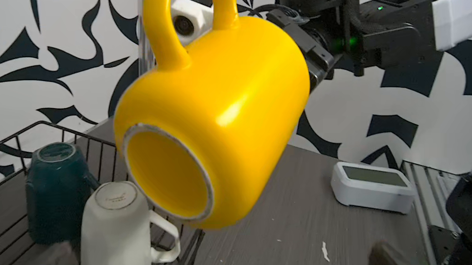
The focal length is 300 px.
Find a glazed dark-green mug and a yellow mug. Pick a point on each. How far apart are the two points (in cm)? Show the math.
Glazed dark-green mug: at (59, 186), depth ~ 39.2 cm
Yellow mug: at (208, 114), depth ~ 12.6 cm
Difference in the image plane ~ 22.8 cm
Depth difference = 39.2 - 12.6 = 26.6 cm
Straight-line distance = sqrt(difference in the image plane**2 + depth difference**2) = sqrt(22.8**2 + 26.6**2) = 35.0 cm
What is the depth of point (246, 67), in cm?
15.0
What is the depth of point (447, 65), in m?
0.647
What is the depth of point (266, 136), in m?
0.144
